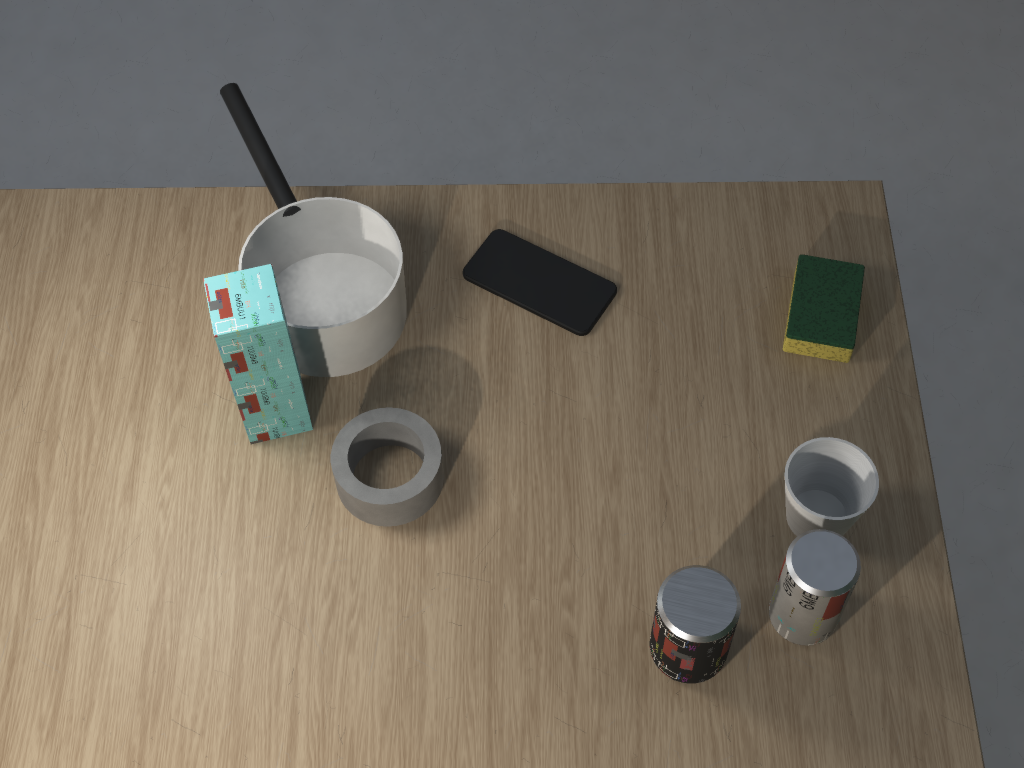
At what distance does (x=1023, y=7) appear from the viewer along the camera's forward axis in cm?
272.7

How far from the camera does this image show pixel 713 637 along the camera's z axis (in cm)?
127.0

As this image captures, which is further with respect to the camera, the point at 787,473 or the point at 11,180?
the point at 11,180

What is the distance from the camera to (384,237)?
5.119ft

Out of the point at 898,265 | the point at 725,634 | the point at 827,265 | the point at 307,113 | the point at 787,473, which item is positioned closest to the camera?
the point at 725,634

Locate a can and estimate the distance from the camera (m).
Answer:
(814, 586), 1.279 m

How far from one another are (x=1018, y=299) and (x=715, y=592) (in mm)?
1305

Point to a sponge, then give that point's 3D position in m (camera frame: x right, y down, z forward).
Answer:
(824, 308), at (0.331, -0.080, 1.544)

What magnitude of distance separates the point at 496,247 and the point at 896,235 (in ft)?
3.494

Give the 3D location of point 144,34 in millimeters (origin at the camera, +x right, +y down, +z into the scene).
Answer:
(-687, -653, 2722)

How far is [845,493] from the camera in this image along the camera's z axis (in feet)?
4.731

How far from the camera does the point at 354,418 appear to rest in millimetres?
1462

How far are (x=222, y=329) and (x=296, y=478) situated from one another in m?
0.212

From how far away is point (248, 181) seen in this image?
253.1 cm

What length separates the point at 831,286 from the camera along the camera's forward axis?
1558mm

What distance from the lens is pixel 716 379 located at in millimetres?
1537

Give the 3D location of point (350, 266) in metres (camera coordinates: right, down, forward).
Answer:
(-0.179, -0.131, 1.617)

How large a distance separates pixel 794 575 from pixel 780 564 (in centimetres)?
13.8

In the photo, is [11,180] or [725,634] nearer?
[725,634]
